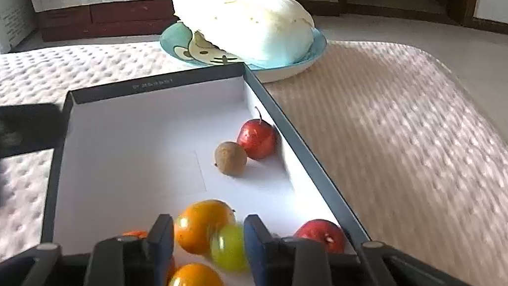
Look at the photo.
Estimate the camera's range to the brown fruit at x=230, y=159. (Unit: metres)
around 0.277 metres
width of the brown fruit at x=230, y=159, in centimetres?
around 2.6 centimetres
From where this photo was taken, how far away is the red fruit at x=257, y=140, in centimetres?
around 28.5 centimetres
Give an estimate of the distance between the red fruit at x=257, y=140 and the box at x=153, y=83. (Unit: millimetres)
around 120 millimetres
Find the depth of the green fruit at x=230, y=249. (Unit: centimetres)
around 19.8 centimetres
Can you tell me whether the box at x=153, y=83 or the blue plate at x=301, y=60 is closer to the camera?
the box
